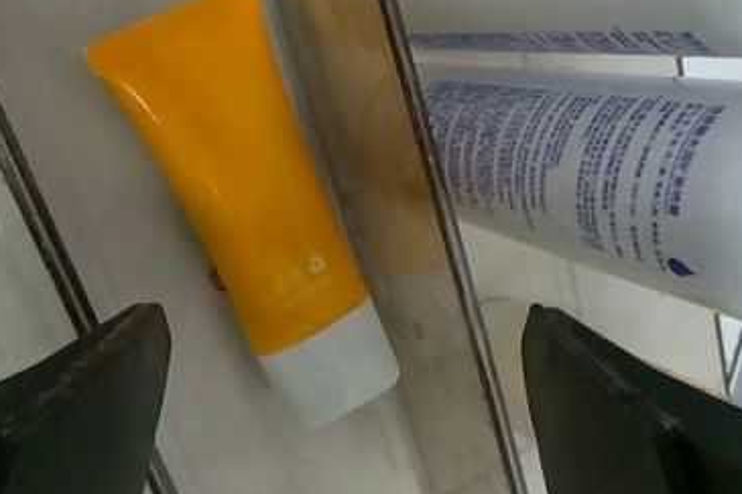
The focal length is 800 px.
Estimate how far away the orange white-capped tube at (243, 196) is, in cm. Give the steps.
True size: about 11.6 cm
Opposite edges: (166, 12), (336, 419)
Size in pixels = sqrt((336 - 166)^2 + (419 - 12)^2) = 441 px
Depth = focal length * true size / size in pixels = 800 * 11.6 / 441 = 21.0 cm
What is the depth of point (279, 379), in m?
0.213
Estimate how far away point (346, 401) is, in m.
0.221
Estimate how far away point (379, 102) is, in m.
0.181
